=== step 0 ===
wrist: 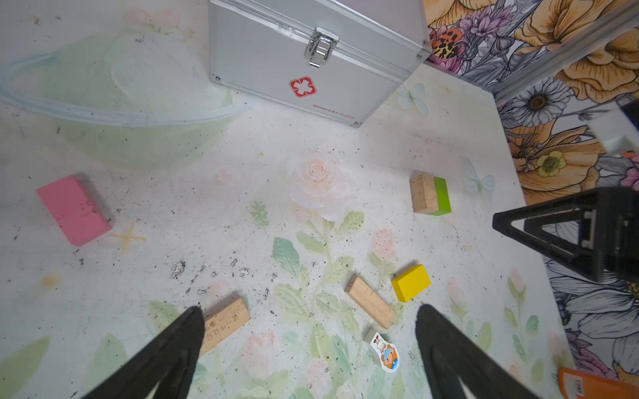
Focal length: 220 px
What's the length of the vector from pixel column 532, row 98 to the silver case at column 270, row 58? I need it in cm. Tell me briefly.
Around 76.3 cm, point to point.

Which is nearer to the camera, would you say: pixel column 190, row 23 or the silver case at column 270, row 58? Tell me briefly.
The silver case at column 270, row 58 is closer to the camera.

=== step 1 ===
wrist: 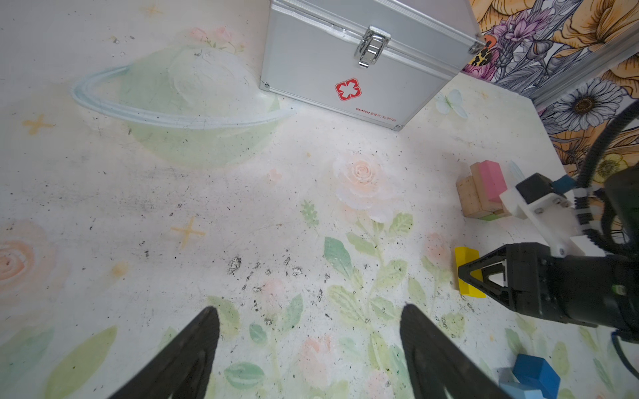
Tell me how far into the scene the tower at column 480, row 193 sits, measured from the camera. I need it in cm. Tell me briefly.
Estimated at 35.8 cm.

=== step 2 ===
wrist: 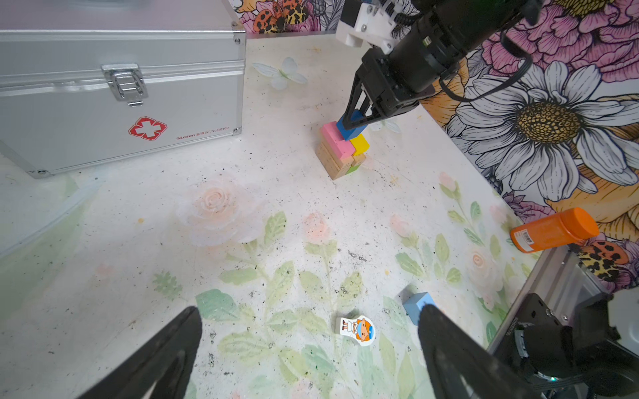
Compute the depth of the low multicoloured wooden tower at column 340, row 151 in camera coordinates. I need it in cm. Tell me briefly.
35.6 cm from the camera.

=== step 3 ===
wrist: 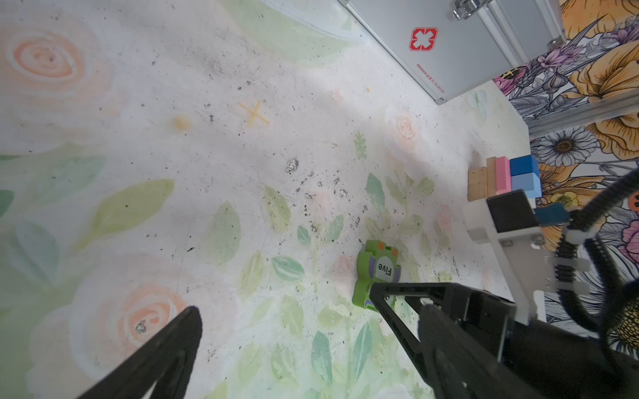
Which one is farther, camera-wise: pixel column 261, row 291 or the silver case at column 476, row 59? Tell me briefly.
The silver case at column 476, row 59, by depth.

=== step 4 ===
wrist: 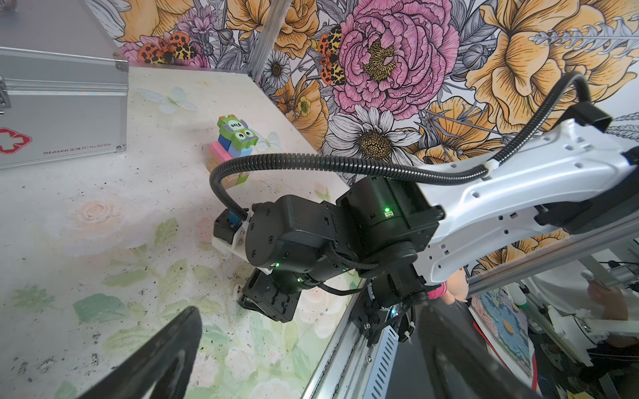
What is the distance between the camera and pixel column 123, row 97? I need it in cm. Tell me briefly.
32.8 cm or so.

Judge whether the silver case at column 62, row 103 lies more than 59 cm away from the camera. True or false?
false

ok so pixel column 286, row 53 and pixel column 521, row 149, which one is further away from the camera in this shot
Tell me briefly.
Pixel column 286, row 53, I'd say.

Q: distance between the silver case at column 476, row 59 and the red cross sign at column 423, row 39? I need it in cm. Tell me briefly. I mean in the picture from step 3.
That's roughly 8.3 cm.

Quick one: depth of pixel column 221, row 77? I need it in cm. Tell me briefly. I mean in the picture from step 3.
About 20.7 cm.

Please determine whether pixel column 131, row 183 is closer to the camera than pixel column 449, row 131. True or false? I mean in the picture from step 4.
true

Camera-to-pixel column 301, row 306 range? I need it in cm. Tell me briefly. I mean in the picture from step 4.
Approximately 40.8 cm.

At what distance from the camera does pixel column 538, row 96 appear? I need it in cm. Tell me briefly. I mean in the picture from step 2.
47.8 cm, roughly.

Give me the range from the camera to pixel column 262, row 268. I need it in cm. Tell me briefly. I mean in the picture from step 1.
24.9 cm from the camera.

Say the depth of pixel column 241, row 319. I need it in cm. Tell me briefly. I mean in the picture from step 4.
Maybe 34.3 cm.

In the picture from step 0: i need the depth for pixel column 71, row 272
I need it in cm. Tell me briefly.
About 21.4 cm.

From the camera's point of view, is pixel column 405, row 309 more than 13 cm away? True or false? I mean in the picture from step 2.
true

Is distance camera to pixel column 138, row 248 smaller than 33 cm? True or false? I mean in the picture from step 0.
true

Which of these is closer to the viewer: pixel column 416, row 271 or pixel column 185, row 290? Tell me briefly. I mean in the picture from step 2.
Pixel column 185, row 290.

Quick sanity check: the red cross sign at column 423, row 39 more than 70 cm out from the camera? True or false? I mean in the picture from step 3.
false

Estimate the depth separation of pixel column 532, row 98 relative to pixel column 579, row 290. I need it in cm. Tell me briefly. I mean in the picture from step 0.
11.7 cm, approximately.

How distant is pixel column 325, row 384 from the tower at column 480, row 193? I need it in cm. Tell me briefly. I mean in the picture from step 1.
Straight line: 33.9 cm.

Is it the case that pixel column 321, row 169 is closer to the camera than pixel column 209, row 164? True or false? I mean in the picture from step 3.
false

